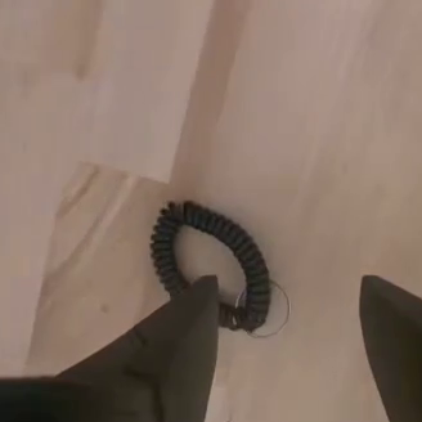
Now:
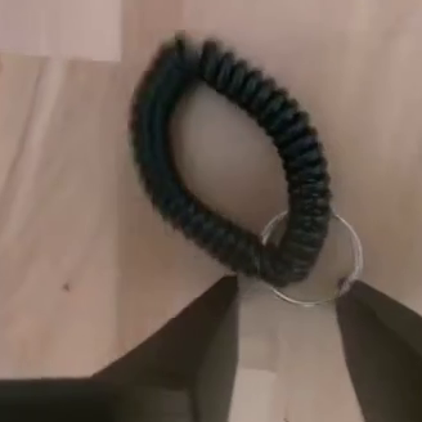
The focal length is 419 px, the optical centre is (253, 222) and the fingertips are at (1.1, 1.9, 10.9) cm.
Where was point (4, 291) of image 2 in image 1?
[63, 304]
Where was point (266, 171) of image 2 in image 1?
[232, 269]
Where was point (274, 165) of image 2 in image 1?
[236, 266]
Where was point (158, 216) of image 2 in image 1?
[162, 287]
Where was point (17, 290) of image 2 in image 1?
[72, 305]
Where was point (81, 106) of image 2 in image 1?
[140, 204]
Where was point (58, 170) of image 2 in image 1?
[116, 239]
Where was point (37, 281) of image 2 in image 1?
[86, 303]
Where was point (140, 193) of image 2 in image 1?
[154, 272]
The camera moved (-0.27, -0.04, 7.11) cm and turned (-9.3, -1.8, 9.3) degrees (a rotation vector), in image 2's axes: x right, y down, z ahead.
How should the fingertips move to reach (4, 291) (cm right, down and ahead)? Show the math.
Same point in image 1: (63, 304)
Lens distortion: small
Corrected for the turn = (63, 304) rotated by (9.3, 1.8, -9.3) degrees = (93, 262)
Disparity in x = 93 - 4 = 89 px
Pixels from centre = 93 - 253 = -160 px
Depth = (focal length * move right - pixels from centre * move ahead) / disparity = (419 * (-0.27) - (-160) * 7.11) / 89 = (-113.13 - (-1137.6)) / 89 = 1024.47 / 89 = 11.5 cm
Right of the camera = (x - centre x) * depth / focal length = (4 - 253) * 11.5 / 419 = -6.8 cm
Down from the camera = (y - centre y) * depth / focal length = (291 - 222) * 11.5 / 419 = 1.9 cm
Offset = (right, down, depth) - fingertips = (-6.8, 1.9, 11.5) - (1.1, 1.9, 10.9) = (-7.9, 0.0, 0.6) cm
Between the fingers? no
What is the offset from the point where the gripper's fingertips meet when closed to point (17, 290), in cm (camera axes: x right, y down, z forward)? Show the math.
Same point in image 1: (72, 305)
Lens distortion: small
Corrected for the turn = (72, 305) rotated by (9.3, 1.8, -9.3) degrees = (101, 262)
Disparity in x = 101 - 17 = 84 px
Pixels from centre = 101 - 253 = -152 px
Depth = (focal length * move right - pixels from centre * move ahead) / disparity = (419 * (-0.27) - (-152) * 7.11) / 84 = (-113.13 - (-1080.72)) / 84 = 967.59 / 84 = 11.5 cm
Right of the camera = (x - centre x) * depth / focal length = (17 - 253) * 11.5 / 419 = -6.5 cm
Down from the camera = (y - centre y) * depth / focal length = (290 - 222) * 11.5 / 419 = 1.9 cm
Offset = (right, down, depth) - fingertips = (-6.5, 1.9, 11.5) - (1.1, 1.9, 10.9) = (-7.6, 0.0, 0.6) cm
Between the fingers? no
